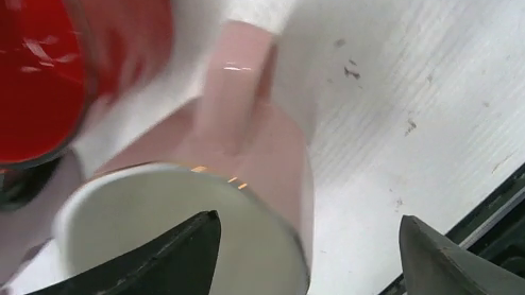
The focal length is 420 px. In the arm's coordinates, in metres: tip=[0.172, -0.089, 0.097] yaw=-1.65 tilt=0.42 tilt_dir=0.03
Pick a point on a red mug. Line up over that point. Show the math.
Red mug: at (79, 12)
Going straight down, the gripper lands at: (322, 134)
Error right in the picture ≈ -0.068 m
Error up in the picture ≈ 0.070 m
Picture right, in the arm's axes = (cos(yaw), sin(yaw)) = (cos(-1.65), sin(-1.65)) = (-0.079, -0.997)
Picture up, in the arm's axes = (-sin(yaw), cos(yaw)) = (0.997, -0.079)
Move = error right × picture right + error up × picture up = -0.068 × (-0.079, -0.997) + 0.070 × (0.997, -0.079) = (0.075, 0.062) m
Goal = tip + move = (0.172, -0.089) + (0.075, 0.062) = (0.247, -0.027) m
Distance to move = √(0.075² + 0.062²) = 0.097 m
Lined up to begin with (within 0.02 m)? 0.097 ≥ 0.02, so no
